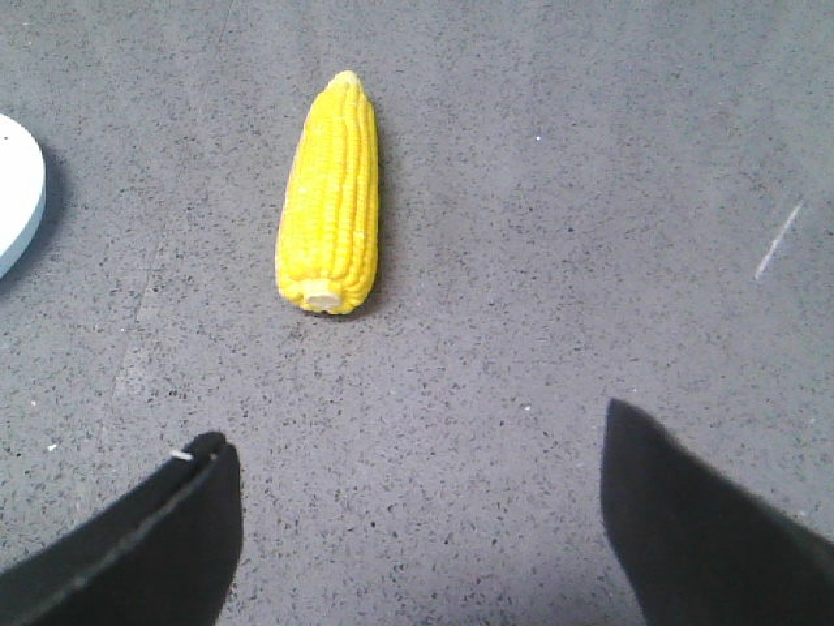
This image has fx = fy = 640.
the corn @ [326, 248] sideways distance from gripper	Left 47 mm
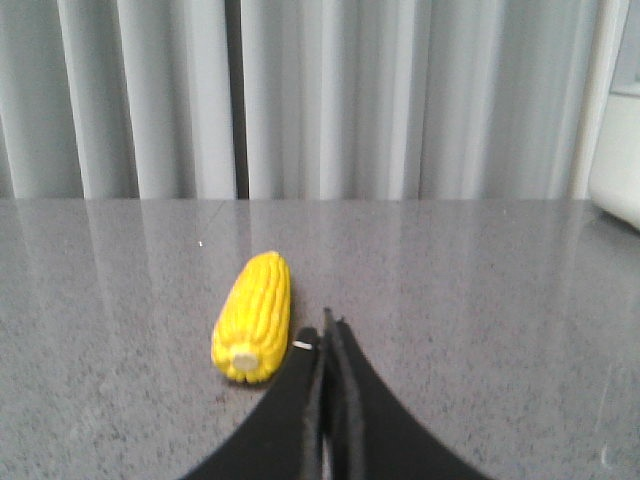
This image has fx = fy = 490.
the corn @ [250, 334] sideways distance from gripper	Left 48 mm
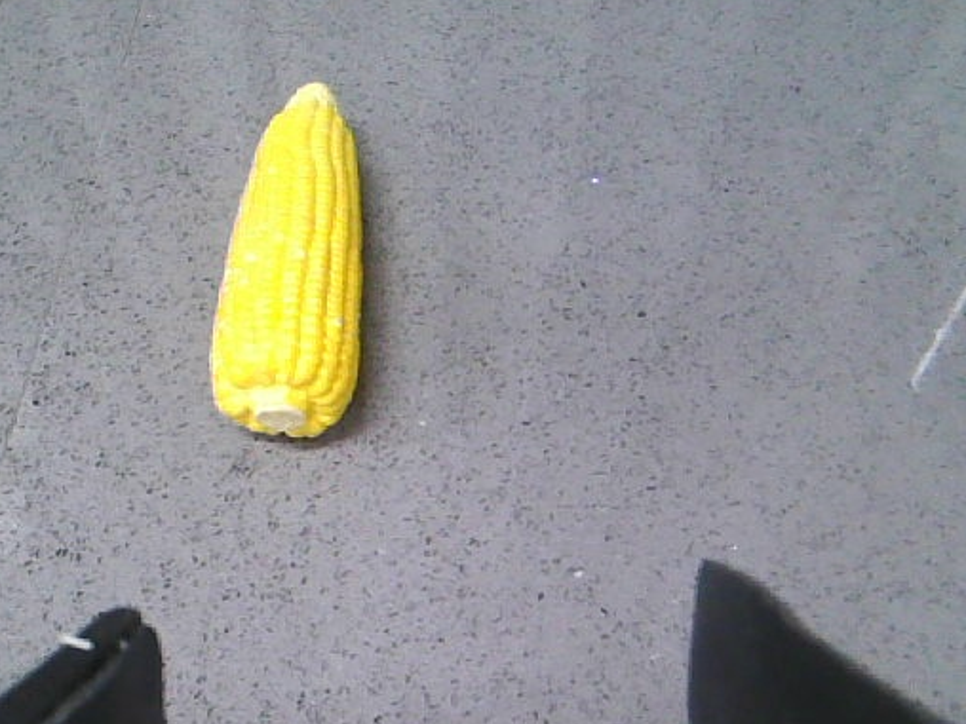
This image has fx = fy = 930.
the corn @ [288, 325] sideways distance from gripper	Left 47 mm
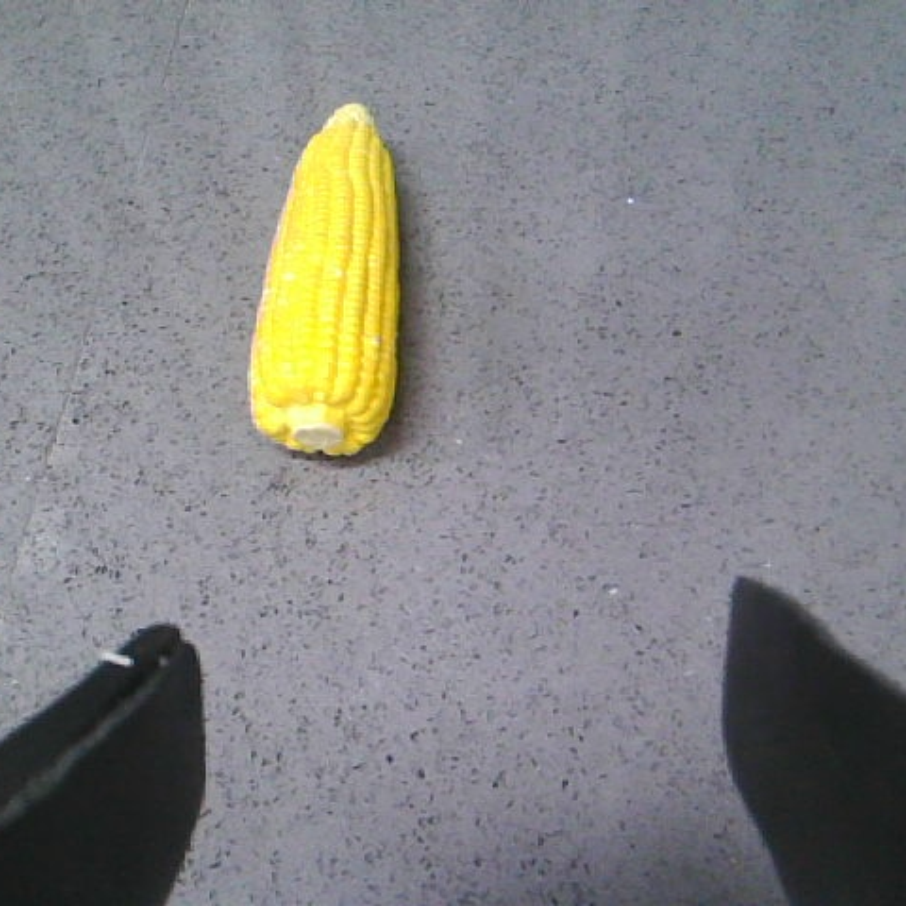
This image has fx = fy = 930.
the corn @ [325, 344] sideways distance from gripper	Left 47 mm
